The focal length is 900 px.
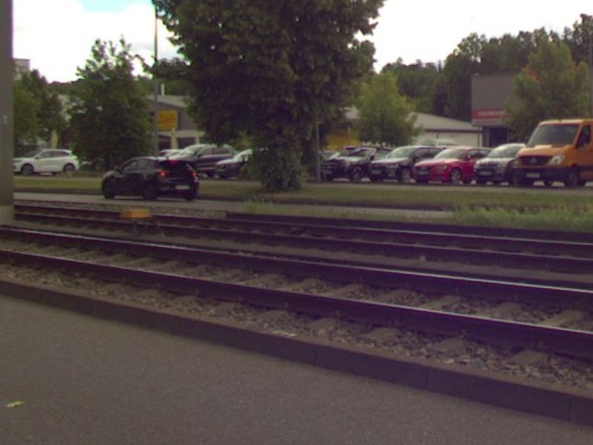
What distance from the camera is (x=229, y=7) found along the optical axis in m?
28.5

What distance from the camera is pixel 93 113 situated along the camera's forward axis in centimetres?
5160

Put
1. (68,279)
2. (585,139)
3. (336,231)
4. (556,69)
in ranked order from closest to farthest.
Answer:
1. (68,279)
2. (336,231)
3. (585,139)
4. (556,69)

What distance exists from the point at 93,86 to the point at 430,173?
90.6ft

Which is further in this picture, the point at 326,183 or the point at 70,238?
the point at 326,183

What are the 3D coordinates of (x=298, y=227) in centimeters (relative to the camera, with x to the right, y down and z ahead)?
(7, 7, 1603)

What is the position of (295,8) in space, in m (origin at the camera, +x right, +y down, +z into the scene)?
(-0.01, -6.59, 28.38)

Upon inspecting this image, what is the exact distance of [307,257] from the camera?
11.3m

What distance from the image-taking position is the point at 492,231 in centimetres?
1329

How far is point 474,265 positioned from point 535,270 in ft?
3.11

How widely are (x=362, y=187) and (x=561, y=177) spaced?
8.34 metres

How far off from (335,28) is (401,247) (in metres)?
17.9

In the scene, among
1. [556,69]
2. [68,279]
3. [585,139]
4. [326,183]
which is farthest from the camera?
[556,69]

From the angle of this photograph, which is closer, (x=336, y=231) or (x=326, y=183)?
(x=336, y=231)

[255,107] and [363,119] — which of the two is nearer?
[255,107]

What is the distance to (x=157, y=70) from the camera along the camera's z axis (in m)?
31.1

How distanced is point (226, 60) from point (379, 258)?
20422 millimetres

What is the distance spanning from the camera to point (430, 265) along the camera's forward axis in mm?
10040

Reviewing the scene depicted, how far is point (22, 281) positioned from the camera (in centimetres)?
1042

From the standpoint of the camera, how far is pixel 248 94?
3108cm

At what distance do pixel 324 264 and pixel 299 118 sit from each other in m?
20.4

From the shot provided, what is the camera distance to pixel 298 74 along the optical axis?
30.3 m

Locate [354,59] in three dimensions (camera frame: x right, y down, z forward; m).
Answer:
(2.00, -5.50, 30.82)
